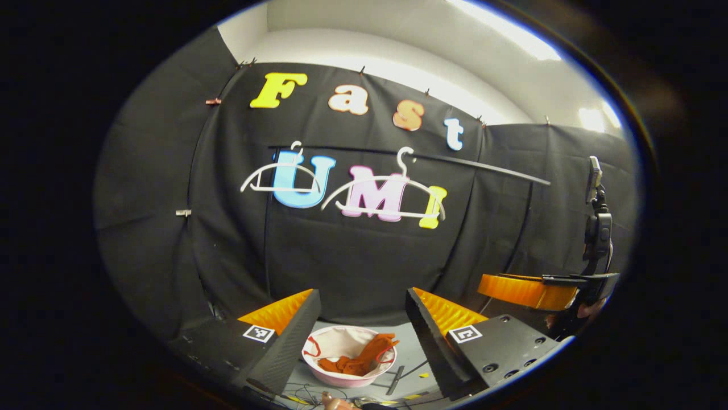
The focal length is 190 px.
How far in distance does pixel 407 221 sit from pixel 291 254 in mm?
711

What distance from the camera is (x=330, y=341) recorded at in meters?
0.64

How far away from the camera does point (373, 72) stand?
3.077 feet

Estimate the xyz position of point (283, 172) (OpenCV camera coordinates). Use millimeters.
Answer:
(-415, -202, 859)

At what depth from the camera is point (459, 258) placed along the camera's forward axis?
1.01 meters

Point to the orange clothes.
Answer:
(359,359)

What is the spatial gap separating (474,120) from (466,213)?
0.81m

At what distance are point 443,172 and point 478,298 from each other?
926 mm

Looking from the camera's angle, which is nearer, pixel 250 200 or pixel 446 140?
pixel 250 200

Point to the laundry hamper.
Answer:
[347, 379]

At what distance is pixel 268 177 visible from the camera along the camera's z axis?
85.3 centimetres

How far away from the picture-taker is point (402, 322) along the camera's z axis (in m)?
1.18

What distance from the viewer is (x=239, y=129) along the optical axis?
75.3 centimetres

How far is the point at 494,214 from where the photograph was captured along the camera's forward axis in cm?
86.1

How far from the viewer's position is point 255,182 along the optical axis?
83.2 centimetres

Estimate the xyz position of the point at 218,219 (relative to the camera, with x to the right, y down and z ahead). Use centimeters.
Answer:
(-84.3, 8.3, 80.7)

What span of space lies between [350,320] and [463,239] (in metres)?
1.05

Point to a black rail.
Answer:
[455,160]
